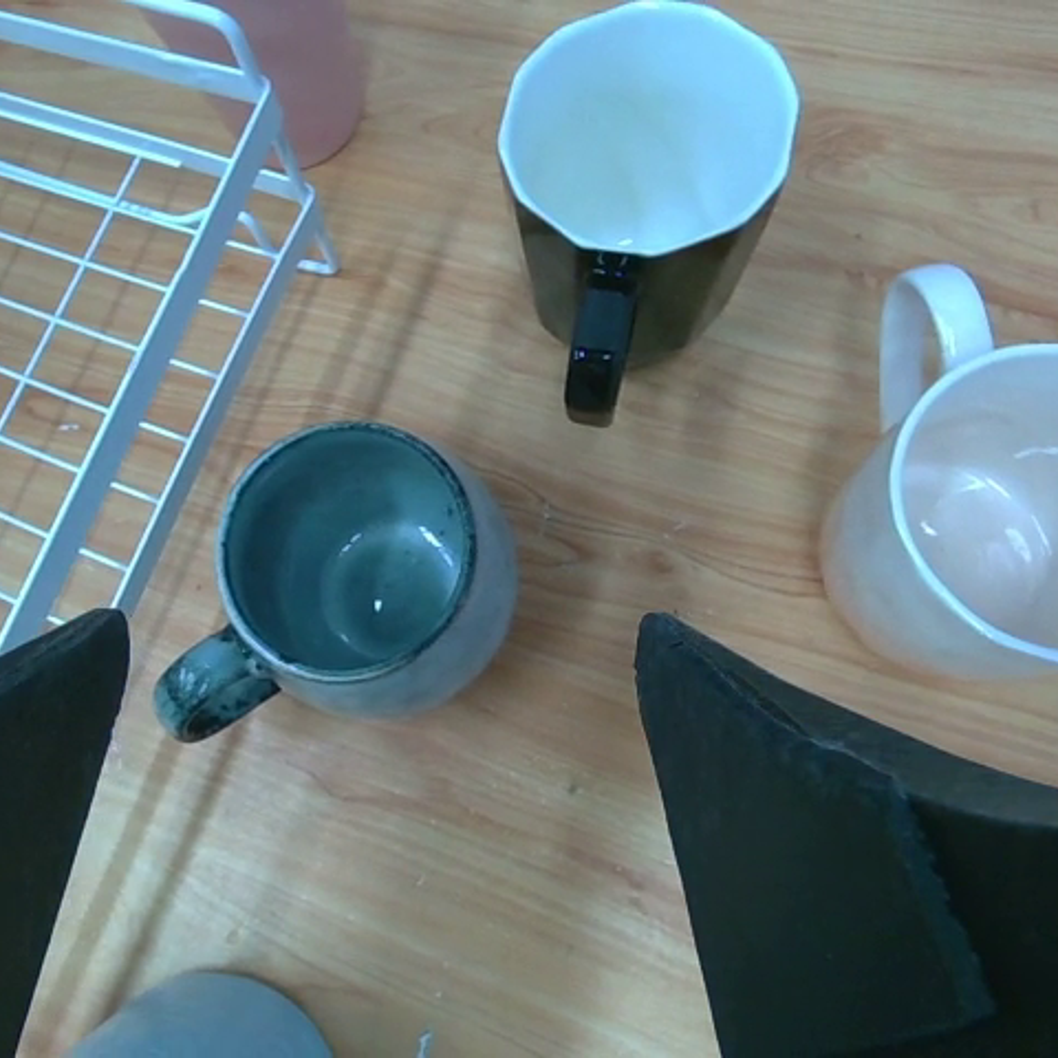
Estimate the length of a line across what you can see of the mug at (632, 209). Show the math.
Physical size: about 7.5 cm
Endpoints: (521, 237), (788, 171)
Size in the image = sqrt((788 - 521)^2 + (237 - 171)^2) = 275 px
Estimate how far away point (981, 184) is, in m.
0.34
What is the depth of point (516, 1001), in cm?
29.5
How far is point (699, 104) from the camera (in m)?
0.27
